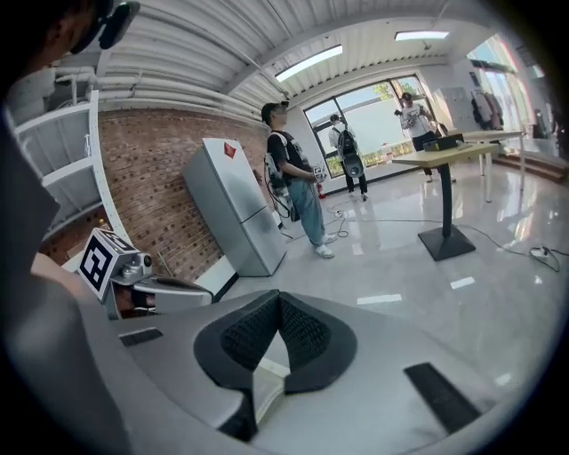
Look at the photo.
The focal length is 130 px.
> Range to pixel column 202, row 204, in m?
Close to 1.28 meters.
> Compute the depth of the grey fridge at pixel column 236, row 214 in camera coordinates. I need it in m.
Looks like 1.15 meters.
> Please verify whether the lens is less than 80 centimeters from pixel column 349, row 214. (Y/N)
N.
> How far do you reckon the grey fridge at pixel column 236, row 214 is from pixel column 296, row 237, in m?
1.09 meters
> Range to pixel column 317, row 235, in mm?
It's roughly 1287 millimeters from the lens.
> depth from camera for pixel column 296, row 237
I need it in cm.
201 centimeters, roughly.
